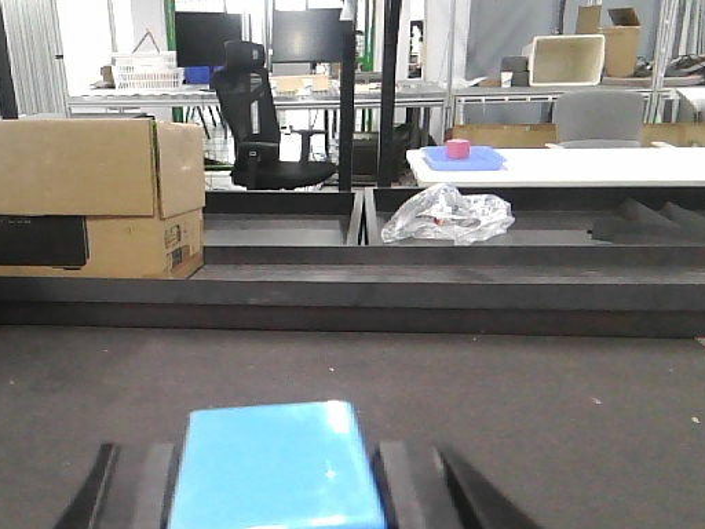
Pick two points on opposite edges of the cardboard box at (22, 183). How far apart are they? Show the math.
Real size ≈ 21.6 cm
Opposite edges: (22, 120), (22, 274)
Apparent size = 274 - 120 = 154 px
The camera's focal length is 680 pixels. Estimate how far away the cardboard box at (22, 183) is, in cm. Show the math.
Depth = focal length * real size / apparent size = 680 * 21.6 / 154 = 95.4 cm
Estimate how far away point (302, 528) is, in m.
0.088
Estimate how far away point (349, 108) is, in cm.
179.6
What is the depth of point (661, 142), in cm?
306.4
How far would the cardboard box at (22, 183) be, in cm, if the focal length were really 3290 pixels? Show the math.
Depth = focal length * real size / apparent size = 3290 * 21.6 / 154 = 461.5 cm
